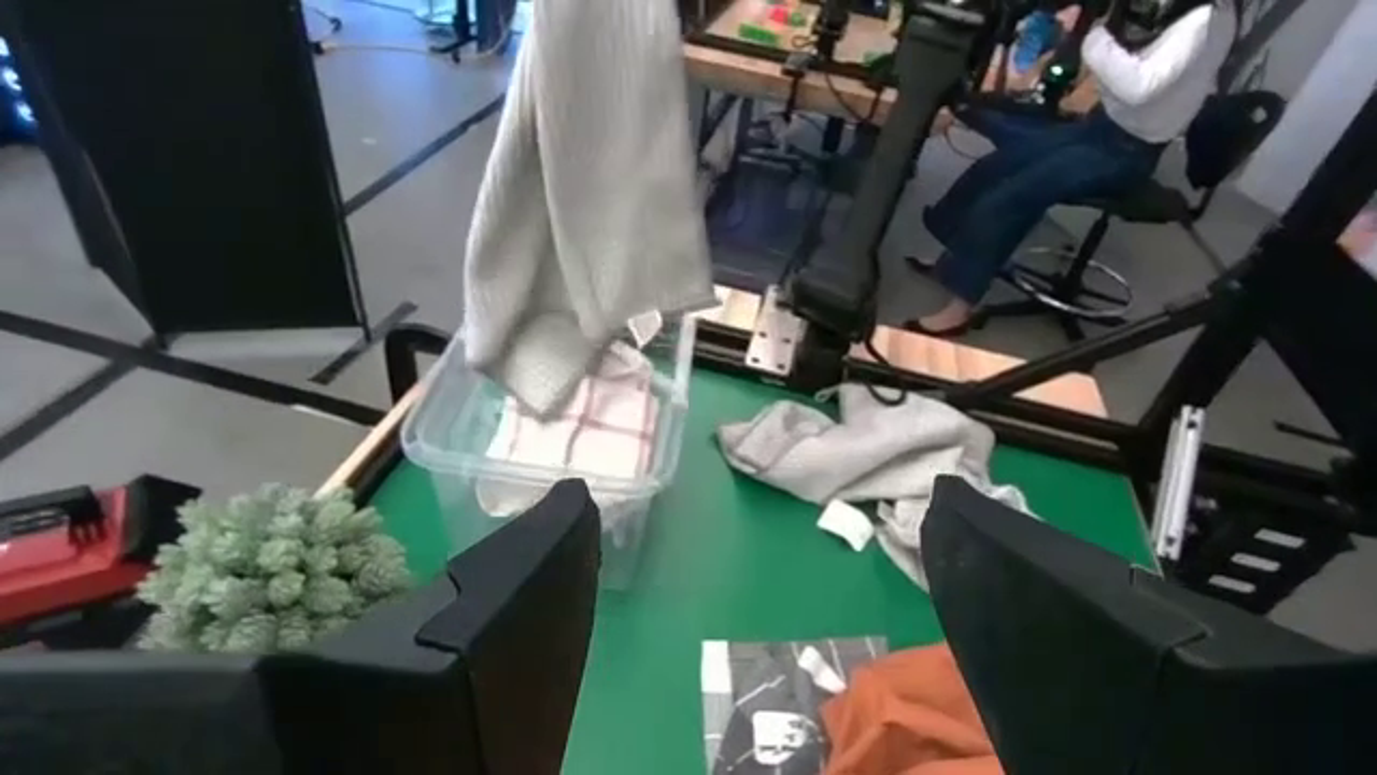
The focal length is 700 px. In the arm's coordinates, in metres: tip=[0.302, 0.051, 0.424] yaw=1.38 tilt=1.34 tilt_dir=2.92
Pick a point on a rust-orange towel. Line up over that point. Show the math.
Rust-orange towel: pixel (906, 730)
Where the gripper would land: below the picture
Error right in the picture ≈ 0.158 m
Error up in the picture ≈ 0.163 m
Picture right, in the arm's axes = (cos(yaw), sin(yaw)) = (cos(1.38), sin(1.38)) = (0.190, 0.982)
Picture up, in the arm's axes = (-sin(yaw), cos(yaw)) = (-0.982, 0.190)
Move = error right * picture right + error up * picture up = 0.158 * (0.190, 0.982) + 0.163 * (-0.982, 0.190) = (-0.130, 0.186) m
Goal = tip + move = (0.302, 0.051) + (-0.130, 0.186) = (0.172, 0.237) m
Length of the move = sqrt((-0.130)^2 + 0.186^2) = 0.227 m
Lined up to begin with (within 0.02 m)? 0.227 >= 0.02, so no
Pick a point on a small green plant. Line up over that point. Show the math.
Small green plant: pixel (285, 560)
Where the gripper would land: below the picture
Error right in the picture ≈ -0.215 m
Error up in the picture ≈ 0.194 m
Picture right, in the arm's axes = (cos(yaw), sin(yaw)) = (cos(1.38), sin(1.38)) = (0.190, 0.982)
Picture up, in the arm's axes = (-sin(yaw), cos(yaw)) = (-0.982, 0.190)
Move = error right * picture right + error up * picture up = -0.215 * (0.190, 0.982) + 0.194 * (-0.982, 0.190) = (-0.231, -0.174) m
Goal = tip + move = (0.302, 0.051) + (-0.231, -0.174) = (0.071, -0.123) m
Length of the move = sqrt((-0.231)^2 + (-0.174)^2) = 0.289 m
Lined up to begin with (within 0.02 m)? 0.289 >= 0.02, so no
